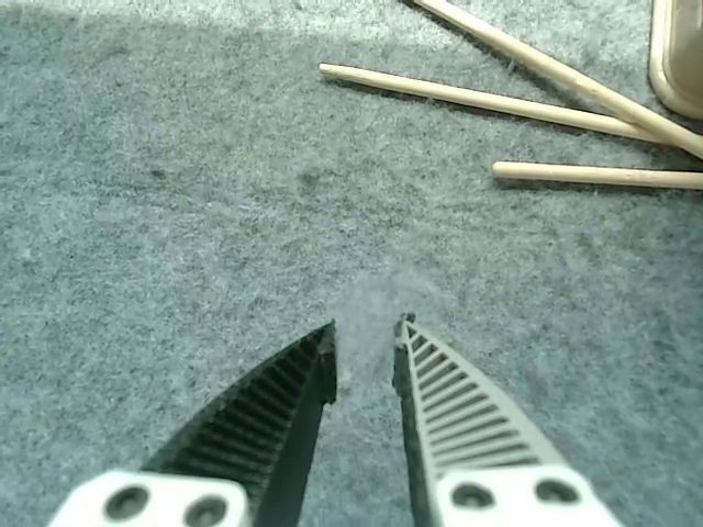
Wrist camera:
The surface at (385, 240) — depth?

~18.1 centimetres.

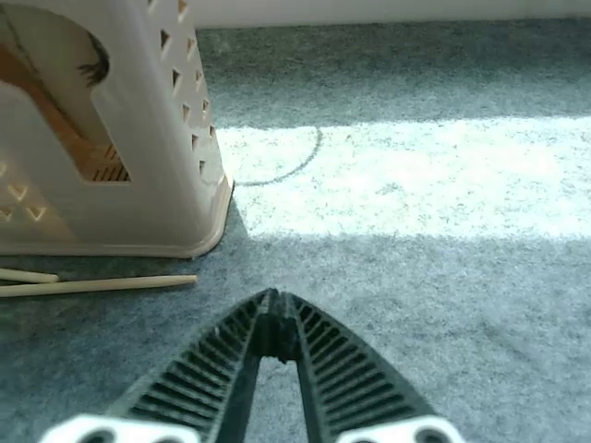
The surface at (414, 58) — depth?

~35.1 centimetres.

